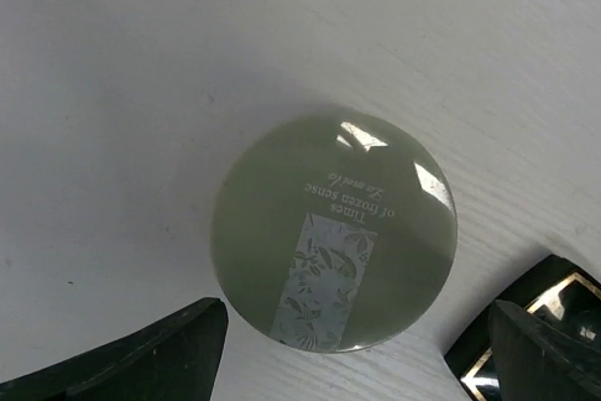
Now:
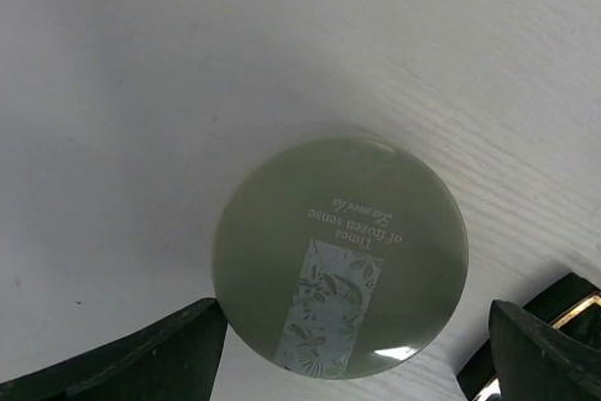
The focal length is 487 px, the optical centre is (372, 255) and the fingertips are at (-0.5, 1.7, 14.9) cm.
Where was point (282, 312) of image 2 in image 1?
[278, 285]
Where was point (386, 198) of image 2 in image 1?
[379, 173]
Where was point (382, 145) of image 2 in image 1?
[375, 122]
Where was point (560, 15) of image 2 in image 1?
[540, 8]
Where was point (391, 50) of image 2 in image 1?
[382, 36]
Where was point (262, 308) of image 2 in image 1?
[259, 282]
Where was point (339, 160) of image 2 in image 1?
[334, 135]
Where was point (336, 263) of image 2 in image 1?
[331, 236]
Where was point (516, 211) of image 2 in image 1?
[500, 194]
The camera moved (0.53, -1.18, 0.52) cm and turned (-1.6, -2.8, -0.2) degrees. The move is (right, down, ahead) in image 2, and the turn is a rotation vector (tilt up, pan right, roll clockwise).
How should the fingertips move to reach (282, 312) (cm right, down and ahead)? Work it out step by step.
Match in image 1: (278, 285)
Lens distortion: small
With the camera's turn undone = (278, 285) rotated by (1.6, 2.8, 0.2) degrees = (303, 271)
Parallax in y = 271 − 312 = -41 px
Pixels from centre = 271 − 255 = 16 px
Depth = (focal length × move down − pixels from centre × move ahead) / parallax = (487 × (-1.18) − 16 × 0.52) / (-41) = (-574.66 − 8.32) / (-41) = -582.98 / (-41) = 14.2 cm
Right of the camera = (x − centre x) × depth / focal length = (282 − 372) × 14.2 / 487 = -2.6 cm
Down from the camera = (y − centre y) × depth / focal length = (312 − 255) × 14.2 / 487 = 1.7 cm
Offset = (right, down, depth) − fingertips = (-2.6, 1.7, 14.2) − (-0.5, 1.7, 14.9) = (-2.1, 0.0, -0.7) cm
Is that point where the fingertips would close? maybe
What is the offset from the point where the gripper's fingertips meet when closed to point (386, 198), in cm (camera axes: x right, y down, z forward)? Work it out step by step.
Match in image 1: (379, 173)
Lens distortion: small
With the camera's turn undone = (379, 173) rotated by (1.6, 2.8, 0.2) degrees = (403, 159)
Parallax in y = 159 − 198 = -39 px
Pixels from centre = 159 − 255 = -96 px
Depth = (focal length × move down − pixels from centre × move ahead) / parallax = (487 × (-1.18) − (-96) × 0.52) / (-39) = (-574.66 − (-49.92)) / (-39) = -524.74 / (-39) = 13.5 cm
Right of the camera = (x − centre x) × depth / focal length = (386 − 372) × 13.5 / 487 = 0.4 cm
Down from the camera = (y − centre y) × depth / focal length = (198 − 255) × 13.5 / 487 = -1.6 cm
Offset = (right, down, depth) − fingertips = (0.4, -1.6, 13.5) − (-0.5, 1.7, 14.9) = (0.9, -3.3, -1.4) cm
Is that point where the fingertips would close? no
